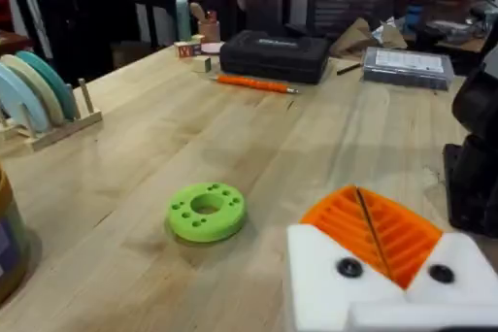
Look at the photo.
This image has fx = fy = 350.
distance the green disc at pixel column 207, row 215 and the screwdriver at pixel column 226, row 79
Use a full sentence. The screwdriver at pixel column 226, row 79 lies at a distance from the green disc at pixel column 207, row 215 of about 44.7 centimeters.
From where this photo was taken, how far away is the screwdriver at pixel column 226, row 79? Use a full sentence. From where the picture was taken, the screwdriver at pixel column 226, row 79 is about 75.6 centimeters away.
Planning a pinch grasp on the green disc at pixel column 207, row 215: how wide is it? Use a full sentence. The span of the green disc at pixel column 207, row 215 from edge to edge is 8.5 centimeters.
